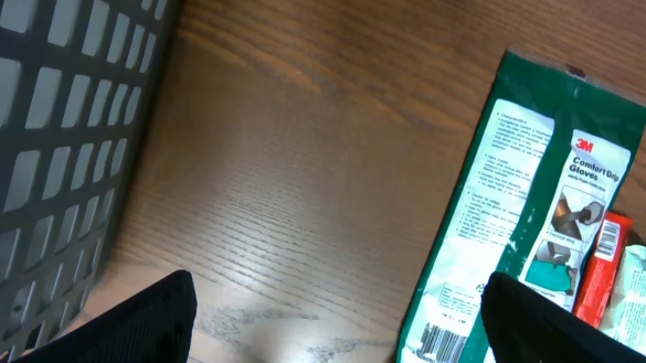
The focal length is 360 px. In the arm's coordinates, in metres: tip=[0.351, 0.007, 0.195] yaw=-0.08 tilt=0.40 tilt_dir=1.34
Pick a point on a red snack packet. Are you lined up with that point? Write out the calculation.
Red snack packet: at (604, 262)
Going straight down, the gripper lands at: (319, 189)
Error right in the image ≈ 0.242 m
Error up in the image ≈ -0.061 m
Image right, in the arm's axes = (cos(yaw), sin(yaw)) = (cos(-0.08), sin(-0.08)) = (0.997, -0.080)
Image up, in the arm's axes = (-sin(yaw), cos(yaw)) = (0.080, 0.997)
Move = error right · image right + error up · image up = 0.242 · (0.997, -0.080) + (-0.061) · (0.080, 0.997) = (0.236, -0.080) m
Target = tip + move = (0.351, 0.007) + (0.236, -0.080) = (0.587, -0.073) m
Distance to move = √(0.236² + (-0.080)²) = 0.249 m
Lined up (within 0.02 m)? 0.249 ≥ 0.02, so no
